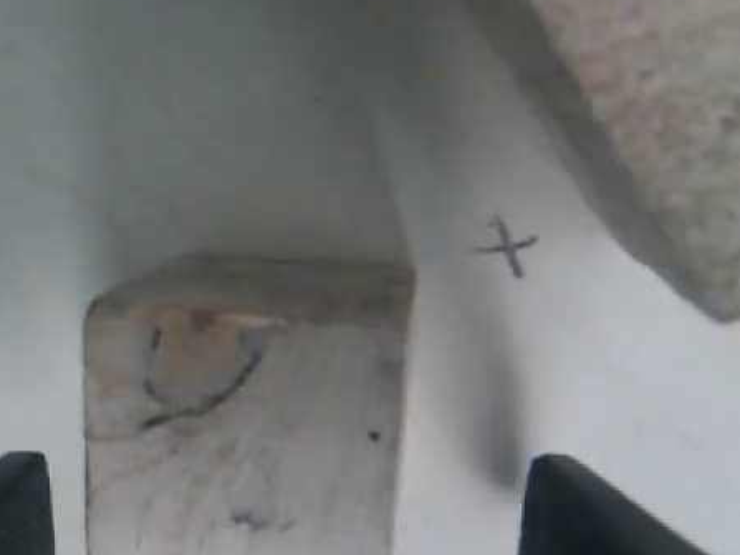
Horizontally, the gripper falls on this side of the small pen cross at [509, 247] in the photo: left
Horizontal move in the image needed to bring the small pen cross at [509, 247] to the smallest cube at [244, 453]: left.
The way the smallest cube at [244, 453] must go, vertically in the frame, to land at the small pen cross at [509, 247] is up.
